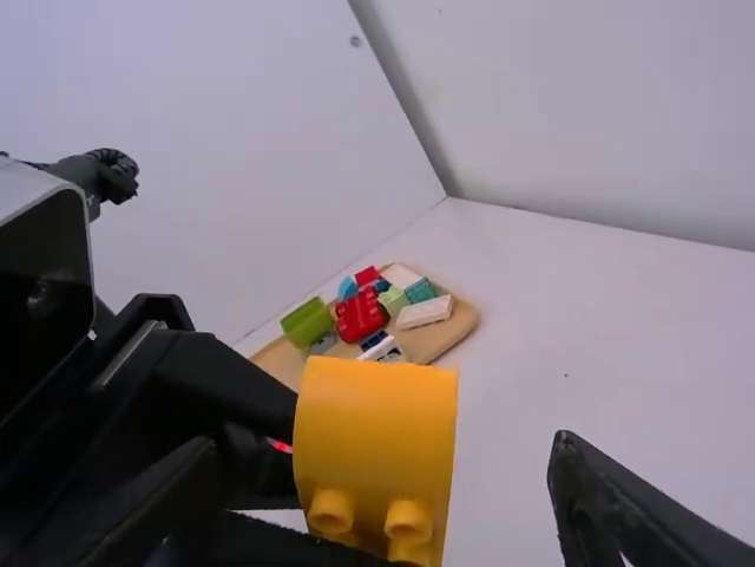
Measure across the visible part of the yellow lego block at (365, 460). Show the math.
Physical size ≈ 3.2 cm
Opposite edges: (293, 455), (452, 467)
Size in the image = √((452 − 293)² + (467 − 455)²) = 159 px
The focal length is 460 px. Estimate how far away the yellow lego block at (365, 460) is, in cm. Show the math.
Distance from the camera = focal length × physical size ÷ size in the image = 460 × 3.2 ÷ 159 = 9.3 cm
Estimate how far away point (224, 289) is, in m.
0.745
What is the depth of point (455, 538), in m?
0.293
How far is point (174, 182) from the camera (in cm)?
67.6
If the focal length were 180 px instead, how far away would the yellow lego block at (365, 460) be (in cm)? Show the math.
Distance from the camera = focal length × physical size ÷ size in the image = 180 × 3.2 ÷ 159 = 3.6 cm
